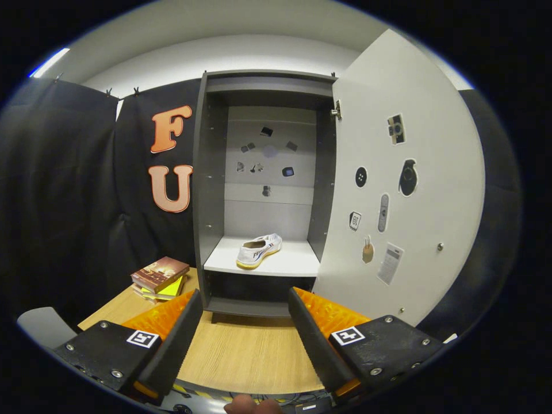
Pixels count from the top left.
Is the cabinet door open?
Yes, it's wide open.
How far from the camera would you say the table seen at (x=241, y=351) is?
~42.3 centimetres
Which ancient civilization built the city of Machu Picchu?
The Inca civilization built Machu Picchu.
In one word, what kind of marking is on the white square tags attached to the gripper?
Fiducial
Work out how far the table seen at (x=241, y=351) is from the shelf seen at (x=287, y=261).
~38.7 centimetres
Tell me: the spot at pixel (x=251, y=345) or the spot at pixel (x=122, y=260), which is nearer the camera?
the spot at pixel (x=251, y=345)
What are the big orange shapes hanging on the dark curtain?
They are the letters F and U.
